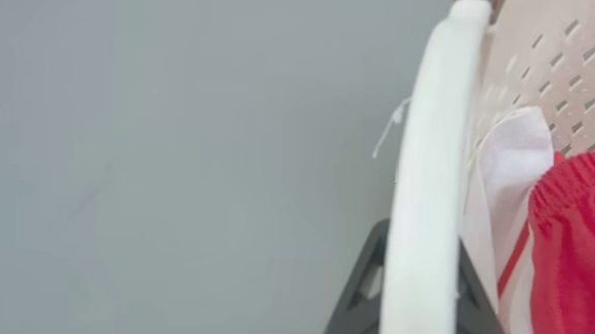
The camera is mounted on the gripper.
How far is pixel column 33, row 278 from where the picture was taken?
27.7 cm
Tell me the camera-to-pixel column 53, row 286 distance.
27.3 cm
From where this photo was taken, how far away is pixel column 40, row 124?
31.5 cm
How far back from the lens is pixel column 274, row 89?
29.2 cm
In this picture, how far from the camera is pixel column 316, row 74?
29.1 cm
